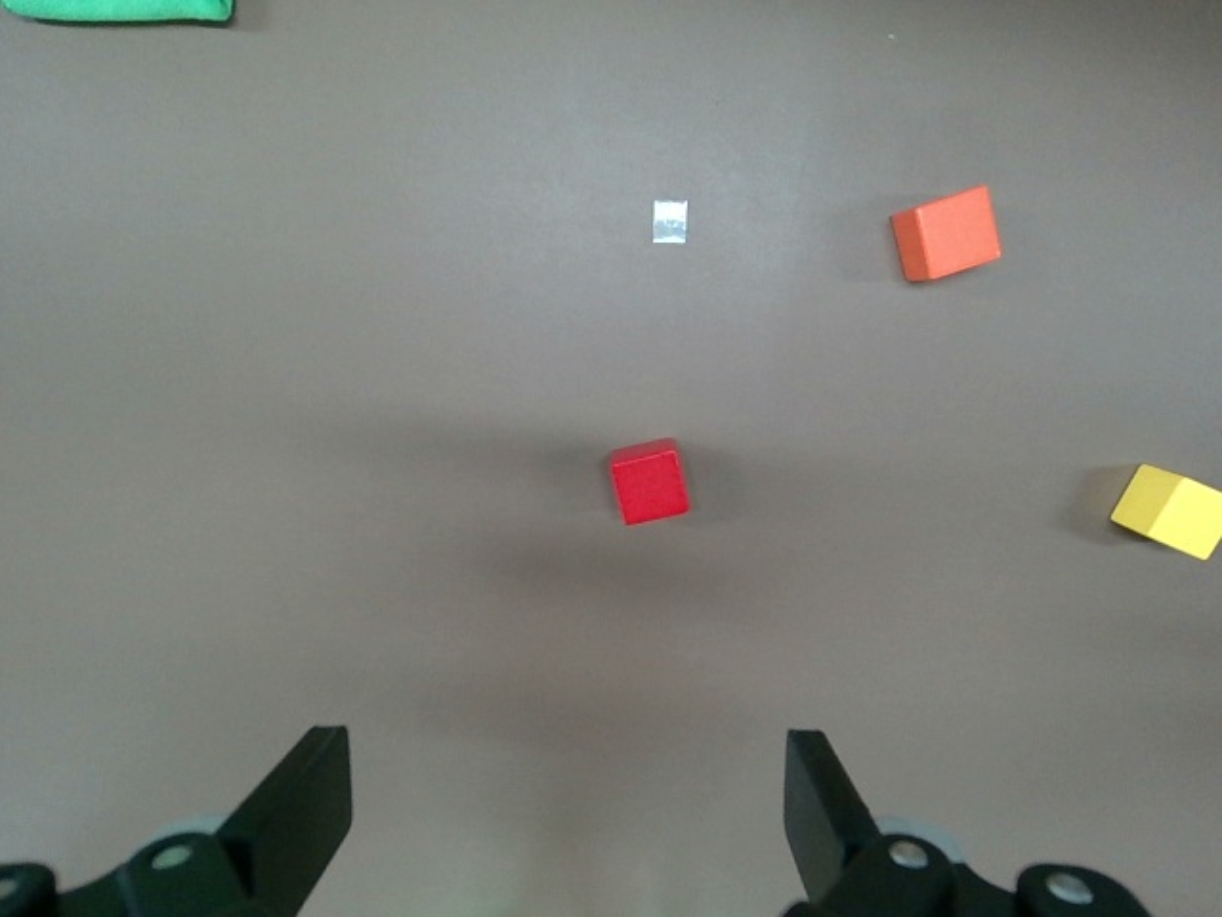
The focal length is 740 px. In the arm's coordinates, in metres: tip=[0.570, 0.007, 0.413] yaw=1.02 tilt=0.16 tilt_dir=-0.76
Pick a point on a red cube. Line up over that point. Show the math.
Red cube: at (648, 484)
Where the gripper would land: (621, 416)
Error right in the image ≈ 0.020 m
Error up in the image ≈ -0.042 m
Image right, in the arm's axes = (cos(yaw), sin(yaw)) = (cos(1.02), sin(1.02)) = (0.523, 0.852)
Image up, in the arm's axes = (-sin(yaw), cos(yaw)) = (-0.852, 0.523)
Move = error right × image right + error up × image up = 0.020 × (0.523, 0.852) + (-0.042) × (-0.852, 0.523) = (0.046, -0.005) m
Target = tip + move = (0.570, 0.007) + (0.046, -0.005) = (0.616, 0.002) m
Length of the move = √(0.046² + (-0.005)²) = 0.046 m
Lined up to begin with (within 0.02 m)? 0.046 ≥ 0.02, so no
